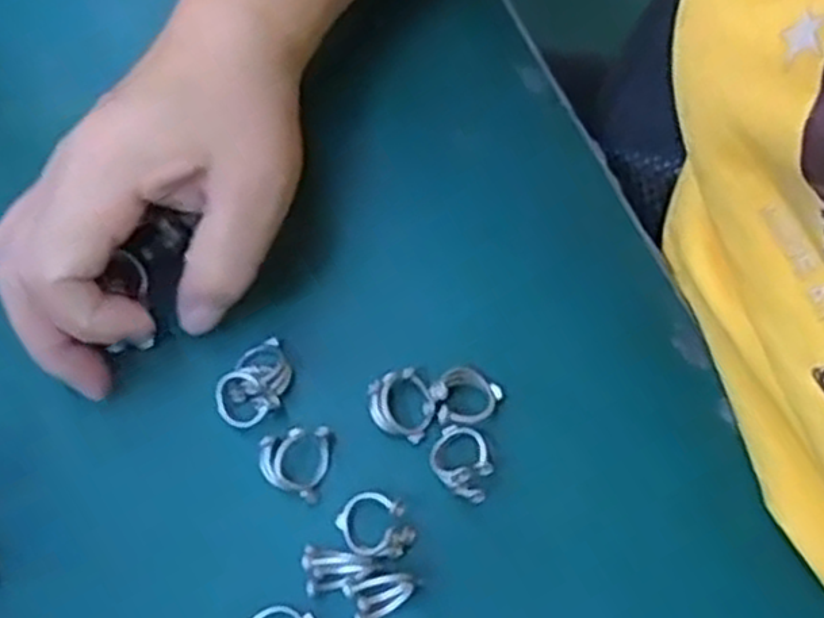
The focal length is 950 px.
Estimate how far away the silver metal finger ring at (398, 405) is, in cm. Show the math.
Opposite edges: (411, 367), (411, 444)
Actual size ≈ 2.6 cm
Size in pixels = 444 − 367 = 77 px
Distance from the camera = focal length × actual size ÷ size in pixels = 950 × 2.6 ÷ 77 = 32.1 cm
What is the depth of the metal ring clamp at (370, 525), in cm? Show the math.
Opposite edges: (335, 529), (415, 529)
Actual size ≈ 2.6 cm
Size in pixels = 415 − 335 = 80 px
Distance from the camera = focal length × actual size ÷ size in pixels = 950 × 2.6 ÷ 80 = 30.9 cm
